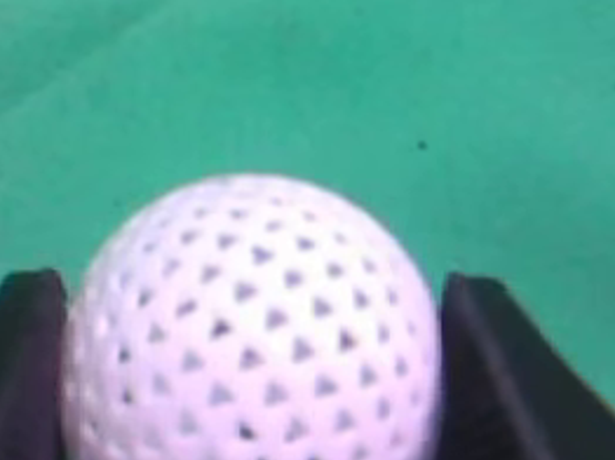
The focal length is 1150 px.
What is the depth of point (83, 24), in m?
0.137
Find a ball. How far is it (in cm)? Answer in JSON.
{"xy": [254, 379], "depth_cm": 9.9}
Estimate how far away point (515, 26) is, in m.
0.142
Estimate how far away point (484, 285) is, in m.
0.116
